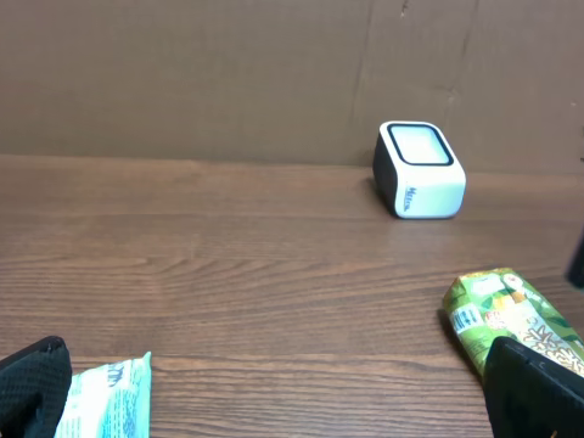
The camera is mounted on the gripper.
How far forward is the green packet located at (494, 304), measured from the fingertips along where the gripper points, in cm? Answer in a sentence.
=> The axial distance from the jaws to the green packet located at (494, 304) is 17.6 cm.
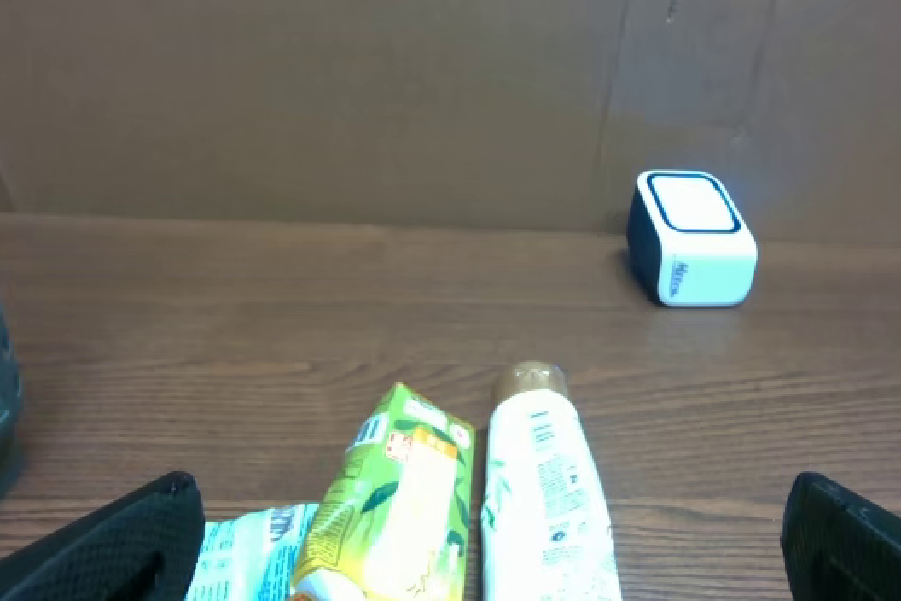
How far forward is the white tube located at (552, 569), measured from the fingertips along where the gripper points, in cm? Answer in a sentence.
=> The axial distance from the jaws to the white tube is 8.6 cm.
